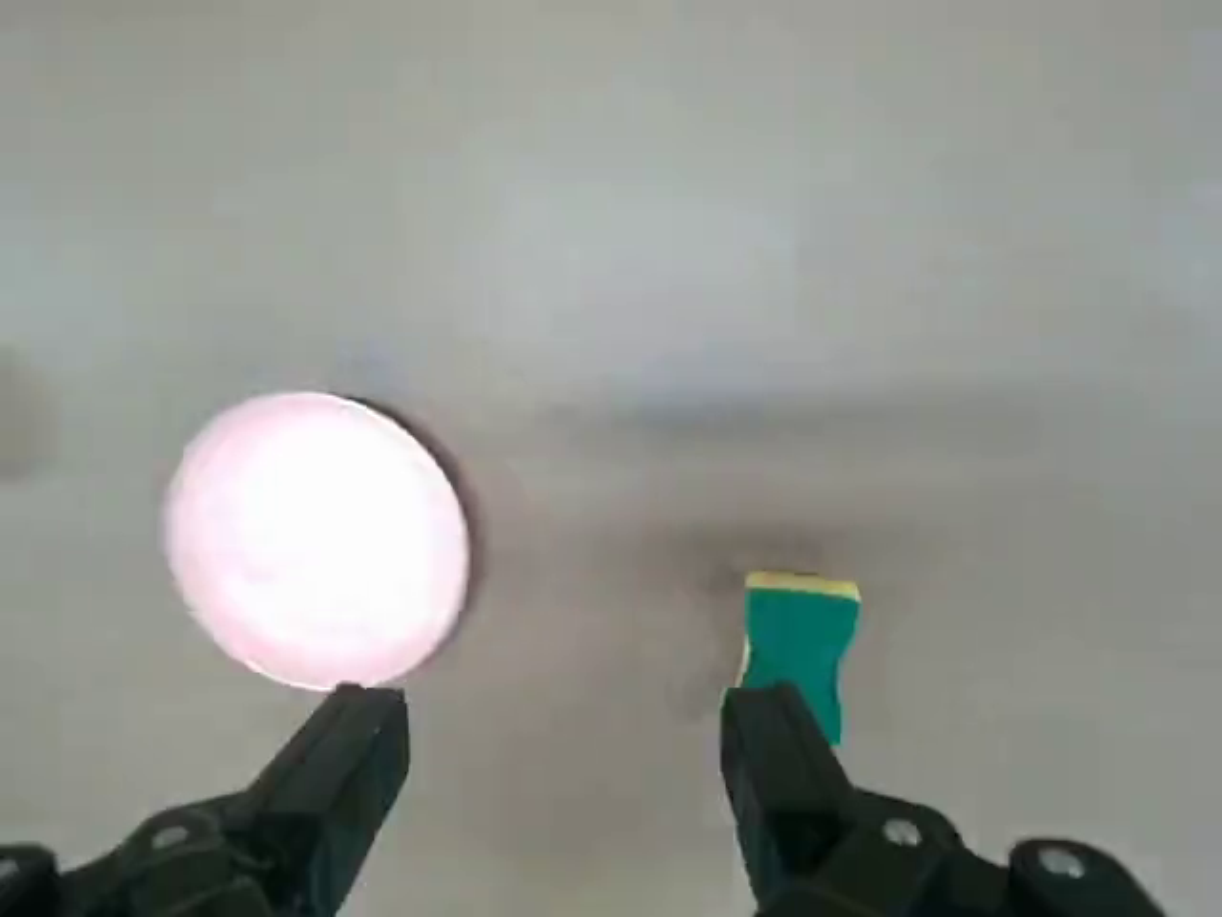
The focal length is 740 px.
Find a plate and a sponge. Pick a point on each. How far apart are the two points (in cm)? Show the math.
Plate: at (316, 539), depth ≈ 49.0 cm
Sponge: at (797, 640), depth ≈ 44.7 cm
Difference in the image plane ≈ 31.5 cm
Depth difference = 49.0 − 44.7 = 4.3 cm
Straight-line distance = √(difference in the image plane² + depth difference²) = √(31.5² + 4.3²) = 31.8 cm
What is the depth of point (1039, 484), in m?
0.439
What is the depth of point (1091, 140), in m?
0.404
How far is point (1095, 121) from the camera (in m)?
0.402
